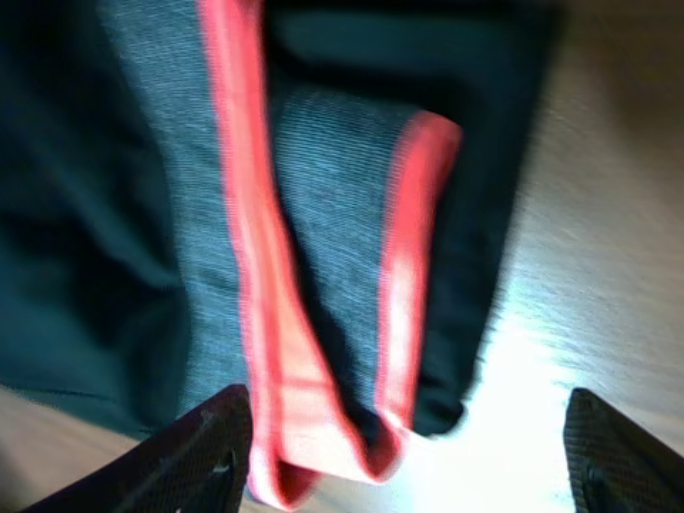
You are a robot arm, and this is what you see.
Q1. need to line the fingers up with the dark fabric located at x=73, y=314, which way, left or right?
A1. Left.

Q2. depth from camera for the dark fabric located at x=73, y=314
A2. 17.8 cm.

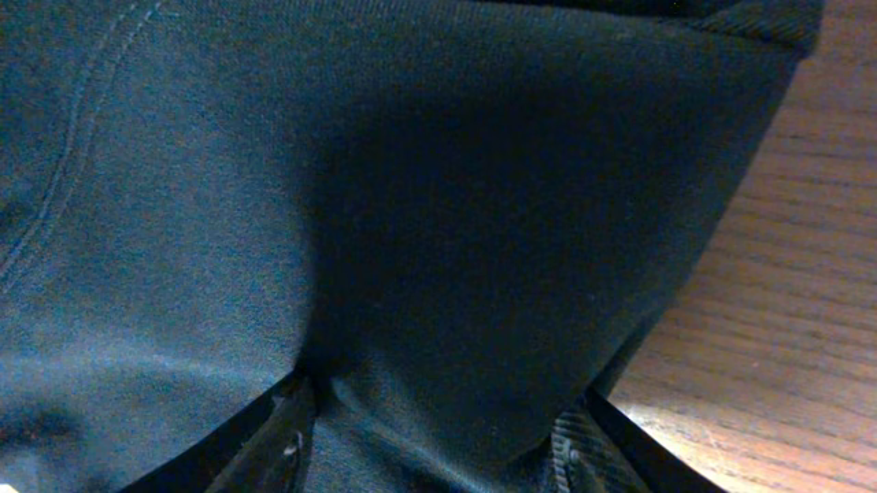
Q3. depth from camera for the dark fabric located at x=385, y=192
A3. 8.4 cm.

